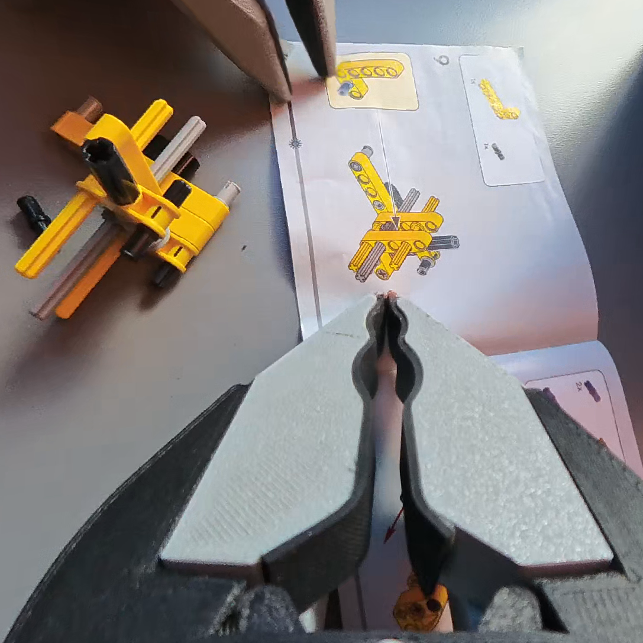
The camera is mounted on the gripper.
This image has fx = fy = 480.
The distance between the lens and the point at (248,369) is 147 mm.
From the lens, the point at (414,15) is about 186 mm away.
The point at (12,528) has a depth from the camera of 132 mm.
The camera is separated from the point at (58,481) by 136 mm.
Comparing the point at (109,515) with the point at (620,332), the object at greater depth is the point at (620,332).
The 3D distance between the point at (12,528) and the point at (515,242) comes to 171 mm.
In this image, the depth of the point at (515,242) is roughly 163 mm.
